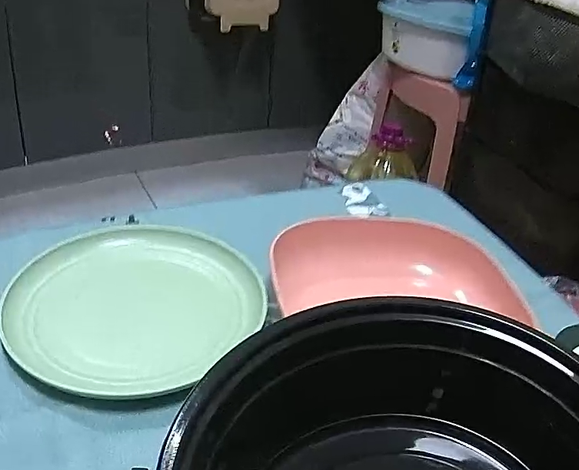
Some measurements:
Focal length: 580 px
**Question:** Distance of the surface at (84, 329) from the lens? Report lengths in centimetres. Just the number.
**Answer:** 28.9

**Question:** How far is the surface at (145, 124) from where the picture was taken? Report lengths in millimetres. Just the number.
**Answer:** 1491

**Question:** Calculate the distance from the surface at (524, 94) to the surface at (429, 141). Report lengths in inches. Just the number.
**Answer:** 10.5

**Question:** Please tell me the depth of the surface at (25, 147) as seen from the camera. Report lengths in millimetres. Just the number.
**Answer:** 1369

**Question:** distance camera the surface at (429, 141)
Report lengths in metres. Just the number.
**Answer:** 1.136

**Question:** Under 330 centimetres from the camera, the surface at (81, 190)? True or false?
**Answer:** True

